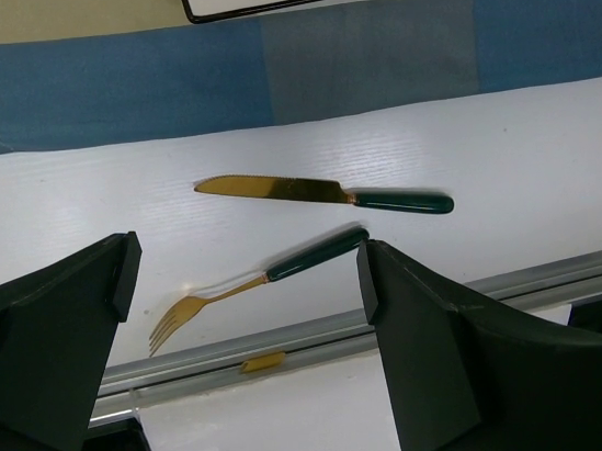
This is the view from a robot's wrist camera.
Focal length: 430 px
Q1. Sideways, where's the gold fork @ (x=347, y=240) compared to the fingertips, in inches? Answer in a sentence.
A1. Lining my fingers up with the gold fork takes a sideways move of 2.7 inches right.

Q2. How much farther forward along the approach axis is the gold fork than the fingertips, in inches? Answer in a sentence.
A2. Ignoring sideways offset, the gold fork is ahead of the fingertips along the tool axis by 4.0 inches.

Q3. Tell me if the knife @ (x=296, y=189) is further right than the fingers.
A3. yes

